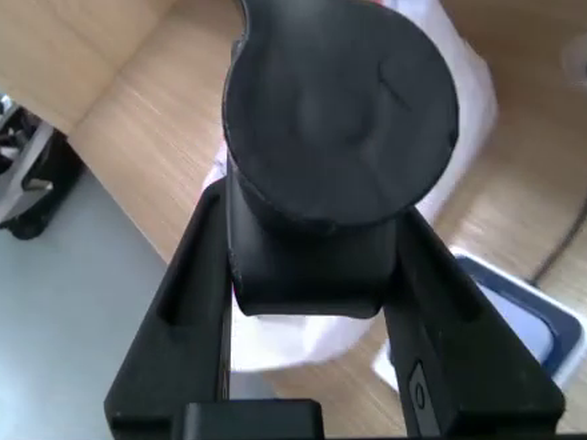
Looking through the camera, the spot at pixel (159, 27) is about 0.689 m away.
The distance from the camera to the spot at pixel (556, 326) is 0.256 m.
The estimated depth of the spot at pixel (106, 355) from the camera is 1.402 m.
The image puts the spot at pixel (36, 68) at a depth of 0.609 m.
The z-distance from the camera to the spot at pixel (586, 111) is 0.368 m.
